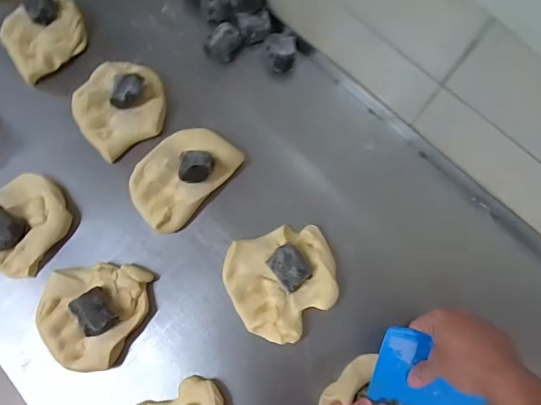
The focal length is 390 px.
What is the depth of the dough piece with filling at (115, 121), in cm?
57.5
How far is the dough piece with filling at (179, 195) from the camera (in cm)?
54.2
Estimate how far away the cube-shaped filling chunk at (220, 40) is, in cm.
61.4
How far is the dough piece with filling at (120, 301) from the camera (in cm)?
49.2
